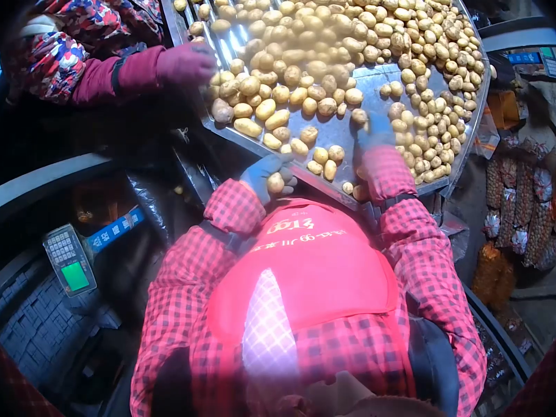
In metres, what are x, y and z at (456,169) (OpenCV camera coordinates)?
(0.559, -0.127, 0.488)

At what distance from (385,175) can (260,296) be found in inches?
14.24

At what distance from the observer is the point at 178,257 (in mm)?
337

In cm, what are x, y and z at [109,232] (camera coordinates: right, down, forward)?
(-69.1, 9.1, 67.2)

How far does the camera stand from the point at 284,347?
13.5 centimetres

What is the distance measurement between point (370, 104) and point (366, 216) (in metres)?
0.298

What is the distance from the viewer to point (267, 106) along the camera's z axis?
1.526ft

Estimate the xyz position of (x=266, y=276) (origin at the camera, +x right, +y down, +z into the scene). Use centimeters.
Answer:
(-1.1, 6.4, 19.5)

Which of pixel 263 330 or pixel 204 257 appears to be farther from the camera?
pixel 204 257

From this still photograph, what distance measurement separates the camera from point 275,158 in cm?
42.6

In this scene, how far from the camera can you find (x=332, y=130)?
1.706 ft

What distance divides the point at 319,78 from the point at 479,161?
1.433 metres

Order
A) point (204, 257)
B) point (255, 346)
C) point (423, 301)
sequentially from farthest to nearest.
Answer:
point (204, 257) > point (423, 301) > point (255, 346)

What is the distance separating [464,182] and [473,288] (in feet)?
3.001

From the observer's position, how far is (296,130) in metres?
0.515

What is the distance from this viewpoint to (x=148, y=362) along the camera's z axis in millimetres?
162

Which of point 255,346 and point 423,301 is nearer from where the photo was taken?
point 255,346

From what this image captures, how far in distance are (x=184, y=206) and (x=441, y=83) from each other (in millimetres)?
1073

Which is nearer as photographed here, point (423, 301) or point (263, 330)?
point (263, 330)

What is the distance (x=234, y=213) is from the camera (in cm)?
38.0

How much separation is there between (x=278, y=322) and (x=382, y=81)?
595 millimetres

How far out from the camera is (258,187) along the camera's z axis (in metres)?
0.410

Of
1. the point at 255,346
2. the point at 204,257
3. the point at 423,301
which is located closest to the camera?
the point at 255,346
